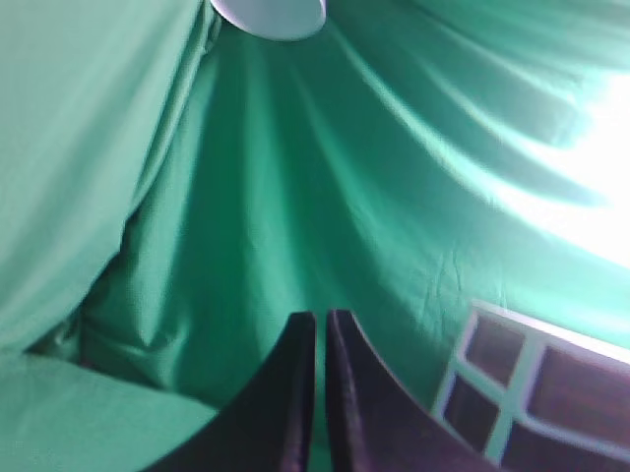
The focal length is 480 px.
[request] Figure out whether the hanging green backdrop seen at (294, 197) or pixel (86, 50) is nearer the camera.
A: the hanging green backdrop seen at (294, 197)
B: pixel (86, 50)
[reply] B
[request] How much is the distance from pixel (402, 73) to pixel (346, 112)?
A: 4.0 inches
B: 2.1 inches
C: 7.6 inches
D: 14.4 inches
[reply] A
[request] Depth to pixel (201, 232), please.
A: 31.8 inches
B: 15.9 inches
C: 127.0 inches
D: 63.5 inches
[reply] A
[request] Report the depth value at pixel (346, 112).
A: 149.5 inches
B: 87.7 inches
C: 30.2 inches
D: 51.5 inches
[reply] C
